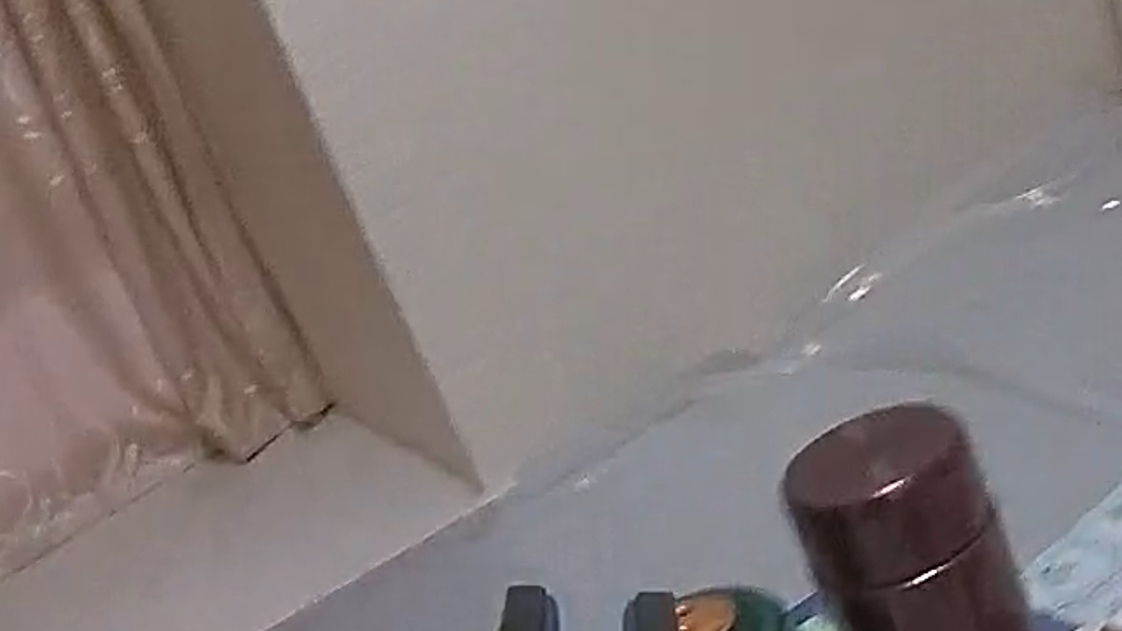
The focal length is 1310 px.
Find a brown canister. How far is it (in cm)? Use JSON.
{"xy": [888, 500], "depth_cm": 65.2}
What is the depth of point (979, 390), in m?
1.231
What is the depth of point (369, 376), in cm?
173.6
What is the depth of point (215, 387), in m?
2.023
